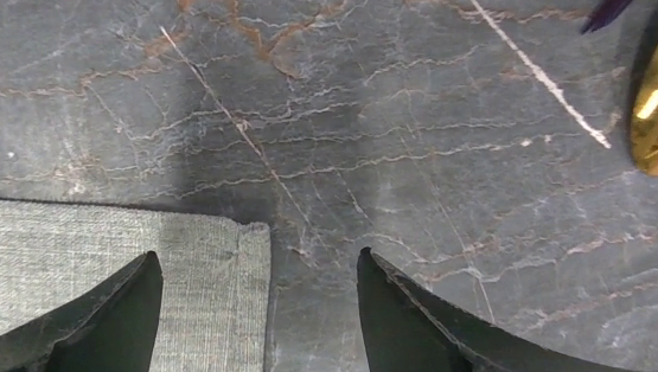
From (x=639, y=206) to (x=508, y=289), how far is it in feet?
0.17

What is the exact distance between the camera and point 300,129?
0.16 meters

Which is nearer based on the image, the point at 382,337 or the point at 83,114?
the point at 382,337

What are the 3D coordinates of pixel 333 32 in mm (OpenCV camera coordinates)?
(1, -45, 153)

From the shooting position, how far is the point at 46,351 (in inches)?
2.88

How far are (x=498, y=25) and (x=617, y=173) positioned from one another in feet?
0.21

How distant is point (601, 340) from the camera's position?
0.631ft

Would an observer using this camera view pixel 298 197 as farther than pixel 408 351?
Yes

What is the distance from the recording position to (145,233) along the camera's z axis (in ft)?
0.51

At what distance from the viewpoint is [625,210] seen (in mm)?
183

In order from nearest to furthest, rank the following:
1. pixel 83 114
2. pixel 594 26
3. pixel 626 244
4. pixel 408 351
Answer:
pixel 408 351 → pixel 83 114 → pixel 594 26 → pixel 626 244

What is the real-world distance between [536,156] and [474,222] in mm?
28

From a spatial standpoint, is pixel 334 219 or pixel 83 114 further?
pixel 334 219

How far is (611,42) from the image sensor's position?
169mm

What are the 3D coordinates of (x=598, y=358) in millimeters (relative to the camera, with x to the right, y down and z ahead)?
(96, 62, 194)

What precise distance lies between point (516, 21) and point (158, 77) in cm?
10.8

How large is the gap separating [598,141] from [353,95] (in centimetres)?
8.1

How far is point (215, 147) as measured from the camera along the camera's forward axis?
6.01 inches

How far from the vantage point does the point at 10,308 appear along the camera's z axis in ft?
0.49

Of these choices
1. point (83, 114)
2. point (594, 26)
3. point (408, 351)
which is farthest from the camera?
point (594, 26)

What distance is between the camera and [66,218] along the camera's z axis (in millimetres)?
148

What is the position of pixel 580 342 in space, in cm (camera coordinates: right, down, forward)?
(8.8, 5.6, 19.1)

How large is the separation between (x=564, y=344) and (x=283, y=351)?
0.10 m
